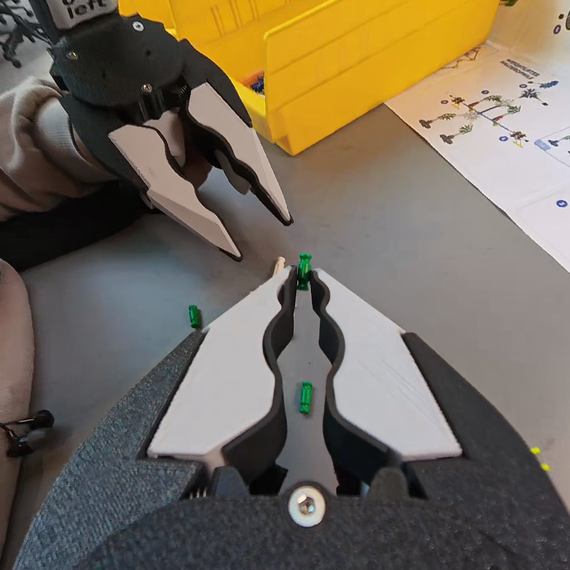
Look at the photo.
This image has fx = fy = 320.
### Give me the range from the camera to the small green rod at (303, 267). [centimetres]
Around 15 centimetres.

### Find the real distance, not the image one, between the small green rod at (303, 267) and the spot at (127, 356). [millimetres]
Close to 161 millimetres.

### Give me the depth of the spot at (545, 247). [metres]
I'd say 0.20 metres.

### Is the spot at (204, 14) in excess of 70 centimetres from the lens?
nope

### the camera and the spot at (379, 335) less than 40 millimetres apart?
nope

